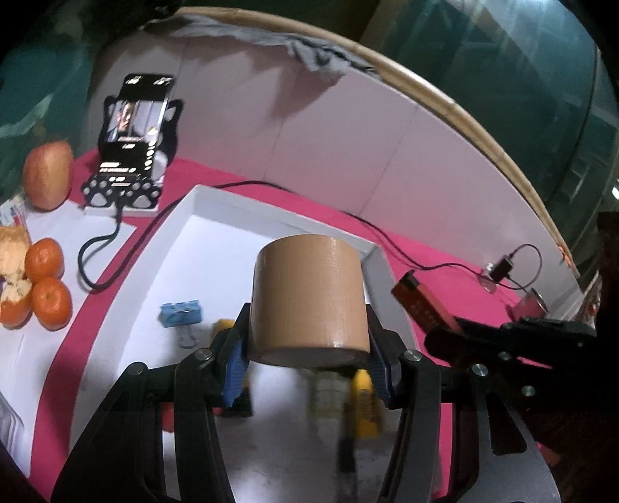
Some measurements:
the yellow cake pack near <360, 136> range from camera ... No yellow cake pack visible
point <143, 158> camera range ... 8.3 inches
the stand near <170, 138> / point <393, 386> distance ... 13.8 inches
pixel of the blue binder clip ... <179, 313>
